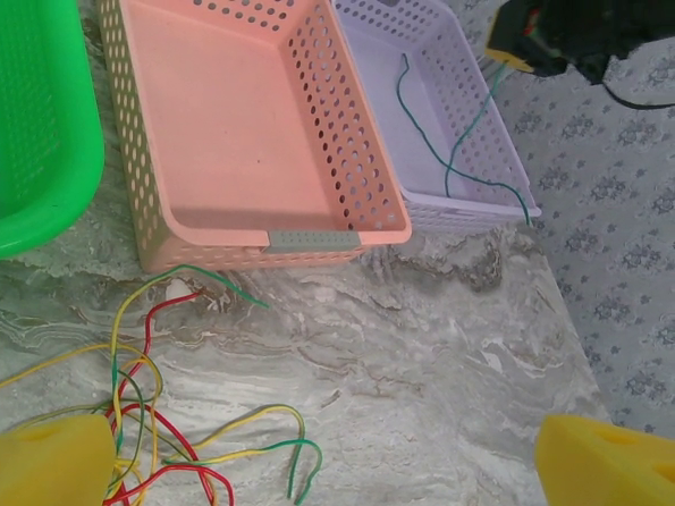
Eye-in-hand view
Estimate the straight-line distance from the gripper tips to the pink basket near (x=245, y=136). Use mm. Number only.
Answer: 367
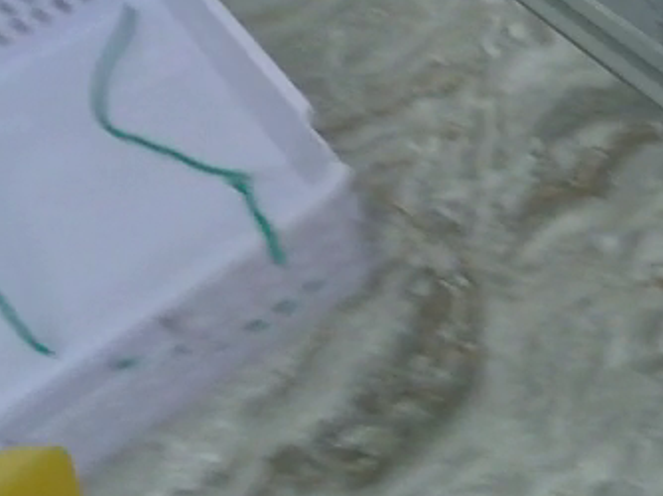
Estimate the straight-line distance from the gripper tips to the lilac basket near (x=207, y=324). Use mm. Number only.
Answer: 227
